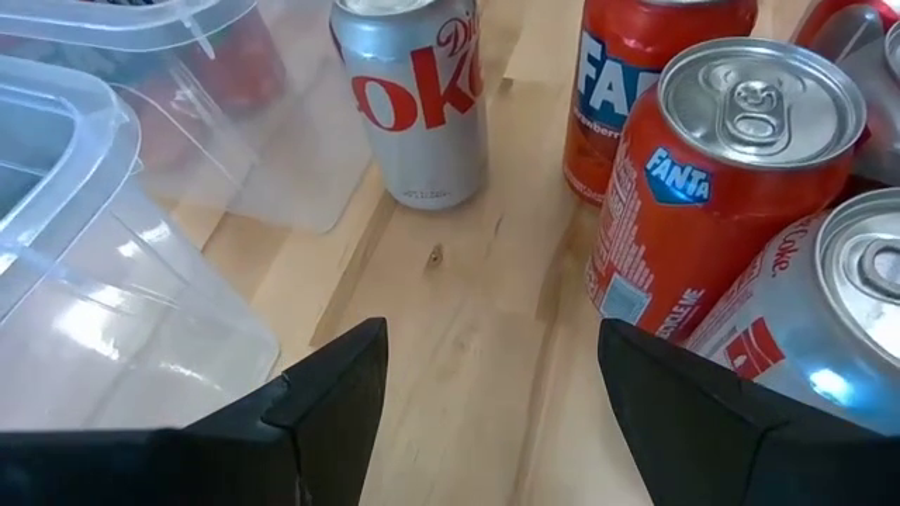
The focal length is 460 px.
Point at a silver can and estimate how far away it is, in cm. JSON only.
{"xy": [404, 40], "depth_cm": 17.6}
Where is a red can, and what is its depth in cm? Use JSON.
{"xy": [639, 33], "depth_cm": 16.8}
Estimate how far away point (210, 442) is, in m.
0.041
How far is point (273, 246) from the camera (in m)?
0.265
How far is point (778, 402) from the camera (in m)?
0.066
